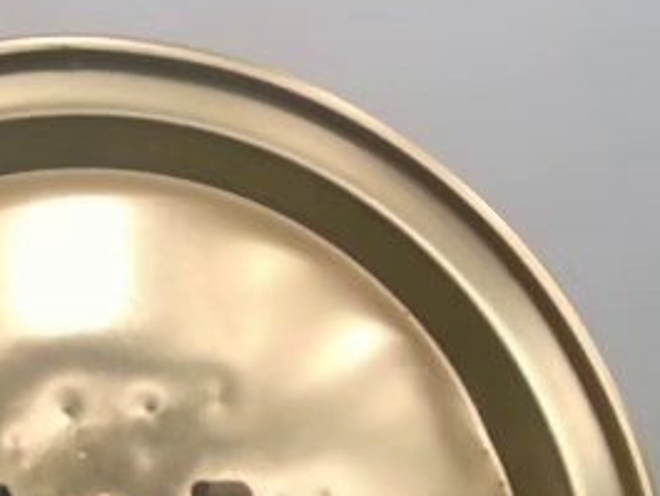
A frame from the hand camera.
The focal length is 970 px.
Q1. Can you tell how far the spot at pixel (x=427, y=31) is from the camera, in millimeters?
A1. about 457 mm

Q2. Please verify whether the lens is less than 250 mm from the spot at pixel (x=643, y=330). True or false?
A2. false

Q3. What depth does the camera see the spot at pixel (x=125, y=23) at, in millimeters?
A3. about 440 mm

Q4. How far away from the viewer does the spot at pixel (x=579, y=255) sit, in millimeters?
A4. about 418 mm

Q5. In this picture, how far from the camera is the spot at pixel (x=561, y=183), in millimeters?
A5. about 429 mm

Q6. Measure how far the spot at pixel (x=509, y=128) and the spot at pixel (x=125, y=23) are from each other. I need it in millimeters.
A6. about 178 mm

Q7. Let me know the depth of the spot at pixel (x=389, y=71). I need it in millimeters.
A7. about 445 mm

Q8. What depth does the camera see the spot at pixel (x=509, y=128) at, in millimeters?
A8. about 438 mm

